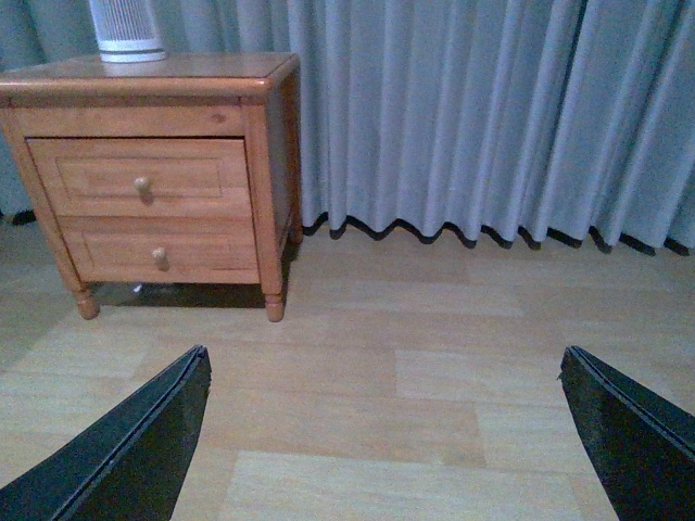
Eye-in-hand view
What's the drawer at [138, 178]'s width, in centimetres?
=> 14.1 centimetres.
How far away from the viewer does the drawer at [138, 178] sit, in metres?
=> 0.774 metres.
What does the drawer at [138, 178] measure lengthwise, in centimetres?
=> 37.3 centimetres.
